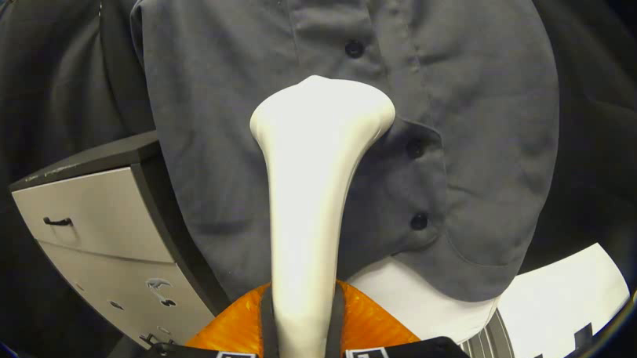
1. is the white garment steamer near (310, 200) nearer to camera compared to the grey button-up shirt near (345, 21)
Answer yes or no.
yes
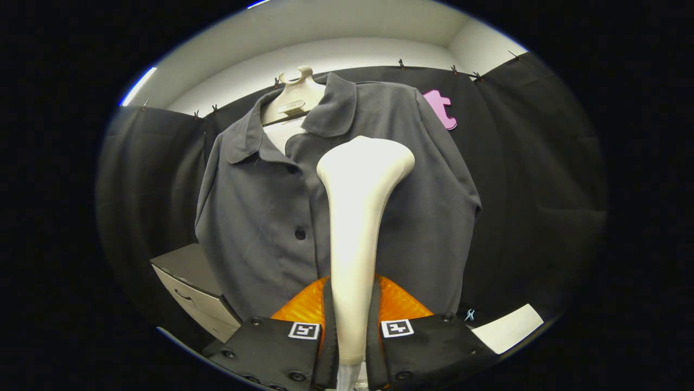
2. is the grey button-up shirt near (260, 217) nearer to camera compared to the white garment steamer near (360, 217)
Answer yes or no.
no
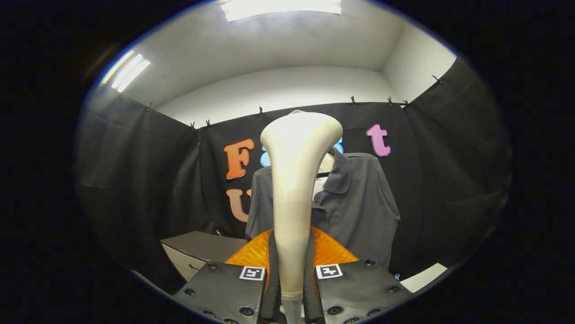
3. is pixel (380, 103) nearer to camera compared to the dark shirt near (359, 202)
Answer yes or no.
no
